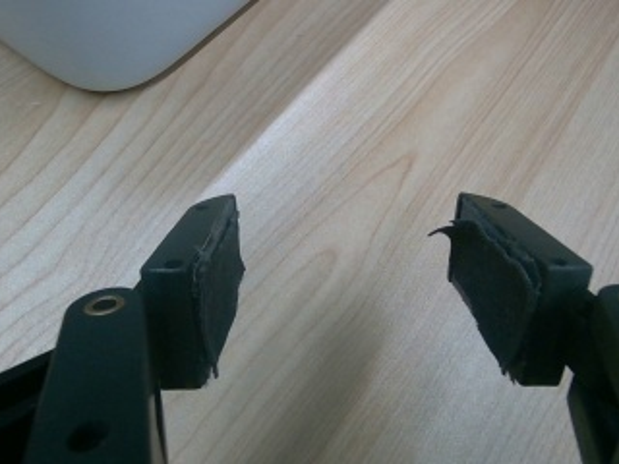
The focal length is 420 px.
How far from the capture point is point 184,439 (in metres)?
0.117

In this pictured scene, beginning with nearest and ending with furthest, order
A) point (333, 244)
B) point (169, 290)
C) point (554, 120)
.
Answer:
point (169, 290)
point (333, 244)
point (554, 120)

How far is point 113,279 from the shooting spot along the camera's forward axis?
0.134m

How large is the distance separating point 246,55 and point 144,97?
44mm

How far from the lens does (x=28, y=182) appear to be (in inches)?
5.73

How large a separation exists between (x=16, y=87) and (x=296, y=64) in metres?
0.107

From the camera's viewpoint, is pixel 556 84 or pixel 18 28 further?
pixel 556 84

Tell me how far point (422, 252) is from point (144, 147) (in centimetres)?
10.6

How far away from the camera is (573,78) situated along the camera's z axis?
17.6 centimetres

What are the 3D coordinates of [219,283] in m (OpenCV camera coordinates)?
(-0.018, 0.010, 0.086)

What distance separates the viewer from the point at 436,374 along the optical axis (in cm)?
12.7

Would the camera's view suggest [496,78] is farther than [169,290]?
Yes

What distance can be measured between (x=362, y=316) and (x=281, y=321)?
0.084 feet

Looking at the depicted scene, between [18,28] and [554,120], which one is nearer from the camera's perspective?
[18,28]

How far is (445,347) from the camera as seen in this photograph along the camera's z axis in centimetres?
13.0

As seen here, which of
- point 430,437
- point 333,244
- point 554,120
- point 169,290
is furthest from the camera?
point 554,120

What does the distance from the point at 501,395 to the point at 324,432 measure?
0.181ft

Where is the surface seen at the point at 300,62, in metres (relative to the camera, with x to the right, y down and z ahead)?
(-0.003, -0.069, 0.172)

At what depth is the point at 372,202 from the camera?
149 millimetres

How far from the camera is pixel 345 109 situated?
0.164 meters

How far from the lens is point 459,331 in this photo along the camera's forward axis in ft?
0.435

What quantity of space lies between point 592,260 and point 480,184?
46 millimetres

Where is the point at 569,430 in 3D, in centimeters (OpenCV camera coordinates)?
(7.8, 5.9, 12.3)
